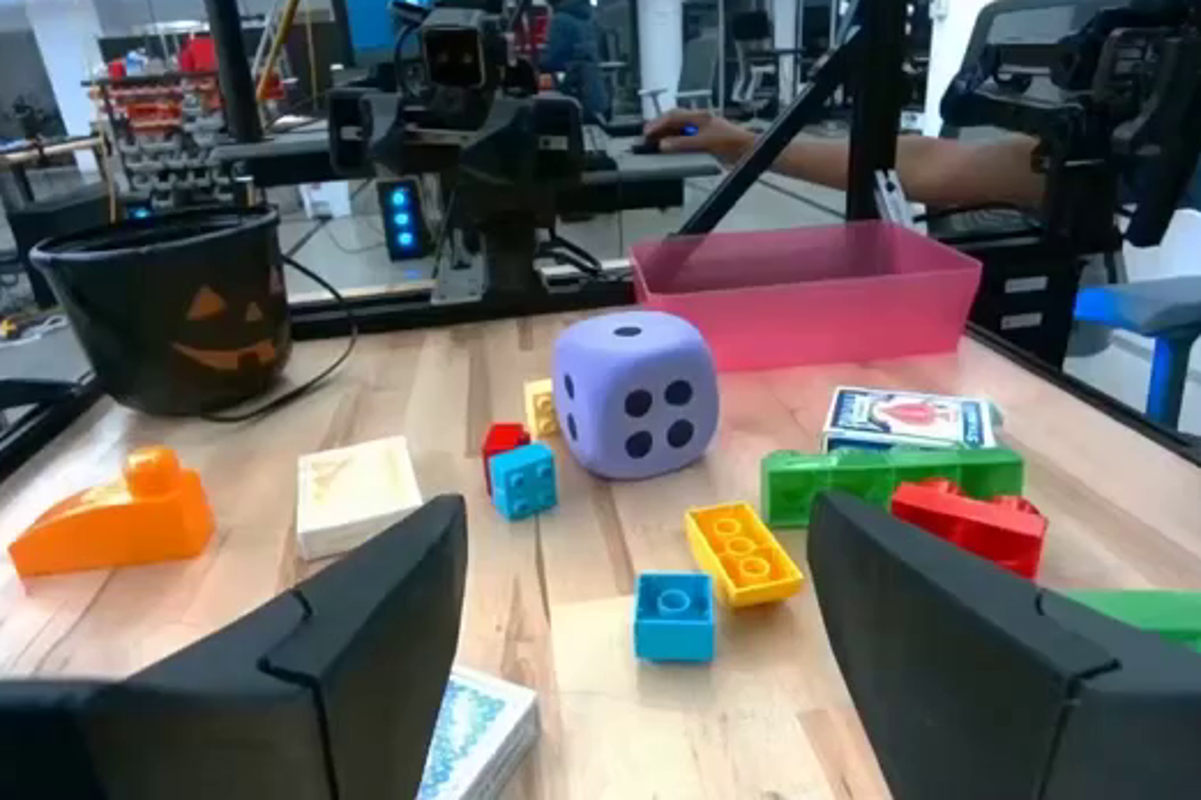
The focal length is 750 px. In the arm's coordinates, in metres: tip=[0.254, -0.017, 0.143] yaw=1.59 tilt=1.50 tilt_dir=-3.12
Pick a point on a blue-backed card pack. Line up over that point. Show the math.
Blue-backed card pack: pixel (879, 420)
Going straight down, the gripper lands: below the picture
Offset right in the picture ≈ 0.156 m
Offset up in the picture ≈ 0.298 m
Picture right, in the arm's axes = (cos(yaw), sin(yaw)) = (cos(1.59), sin(1.59)) = (-0.019, 1.000)
Picture up, in the arm's axes = (-sin(yaw), cos(yaw)) = (-1.000, -0.019)
Move = offset right * picture right + offset up * picture up = 0.156 * (-0.019, 1.000) + 0.298 * (-1.000, -0.019) = (-0.301, 0.150) m
Target = tip + move = (0.254, -0.017) + (-0.301, 0.150) = (-0.047, 0.133) m
Length of the move = sqrt((-0.301)^2 + 0.150^2) = 0.336 m
Lined up already (within 0.02 m)? 0.336 >= 0.02, so no
